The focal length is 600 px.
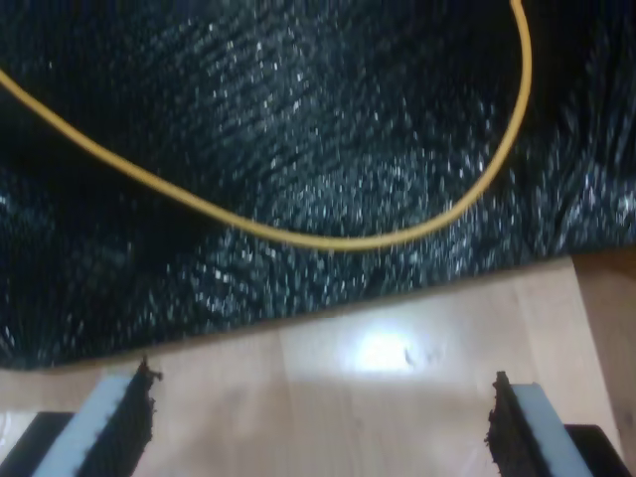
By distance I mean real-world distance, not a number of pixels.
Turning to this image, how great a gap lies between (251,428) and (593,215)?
24.0 centimetres

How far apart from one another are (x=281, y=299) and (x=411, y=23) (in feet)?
0.655

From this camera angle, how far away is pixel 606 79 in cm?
38.6

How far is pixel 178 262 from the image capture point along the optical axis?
1.205 feet

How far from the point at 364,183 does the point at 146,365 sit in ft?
0.564

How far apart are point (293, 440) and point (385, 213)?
0.145 meters

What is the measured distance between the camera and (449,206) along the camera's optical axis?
37.0 centimetres

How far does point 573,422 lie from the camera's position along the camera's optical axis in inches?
13.86

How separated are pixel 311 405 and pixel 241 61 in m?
0.224

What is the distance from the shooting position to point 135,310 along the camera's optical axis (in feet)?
1.189

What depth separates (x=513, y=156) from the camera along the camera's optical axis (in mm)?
377

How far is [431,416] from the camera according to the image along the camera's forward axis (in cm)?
35.6

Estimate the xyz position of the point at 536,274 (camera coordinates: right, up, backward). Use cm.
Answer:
(12.8, -2.3, -37.1)

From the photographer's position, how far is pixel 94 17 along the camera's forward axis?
406 mm

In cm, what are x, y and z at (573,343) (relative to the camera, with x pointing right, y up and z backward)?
(14.8, -6.4, -36.3)

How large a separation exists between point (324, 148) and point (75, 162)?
0.158 meters

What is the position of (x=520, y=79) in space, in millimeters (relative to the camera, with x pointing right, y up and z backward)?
(124, 100, -388)

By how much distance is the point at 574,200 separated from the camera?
1.209ft
